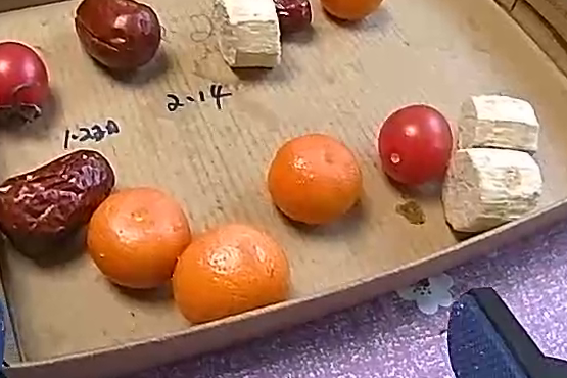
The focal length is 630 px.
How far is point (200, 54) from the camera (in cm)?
28.5
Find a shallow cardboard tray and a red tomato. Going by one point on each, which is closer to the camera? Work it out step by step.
Shallow cardboard tray: at (470, 19), depth ≈ 32.7 cm
Red tomato: at (413, 139), depth ≈ 22.9 cm
Compare the depths: 22.9 < 32.7
Closer to the camera: red tomato
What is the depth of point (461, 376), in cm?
10.3
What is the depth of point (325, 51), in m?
0.294
